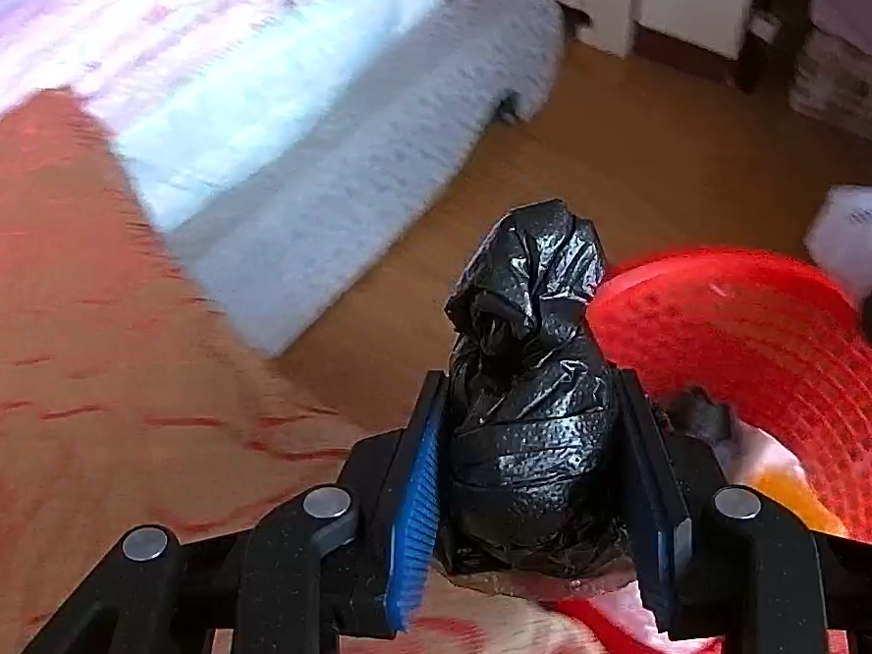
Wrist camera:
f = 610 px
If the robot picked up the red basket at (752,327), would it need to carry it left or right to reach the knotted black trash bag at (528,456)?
left

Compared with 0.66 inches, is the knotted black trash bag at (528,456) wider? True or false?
True

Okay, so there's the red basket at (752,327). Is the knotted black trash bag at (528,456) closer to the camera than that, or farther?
closer

